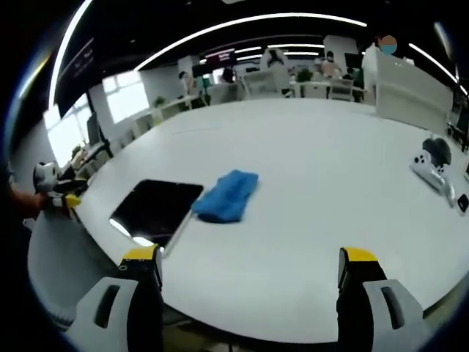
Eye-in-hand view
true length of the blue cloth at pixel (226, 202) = 0.12 m
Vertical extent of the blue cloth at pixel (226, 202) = 0.03 m
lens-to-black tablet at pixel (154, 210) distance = 0.26 m
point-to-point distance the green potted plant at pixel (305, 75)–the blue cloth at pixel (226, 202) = 3.38 m
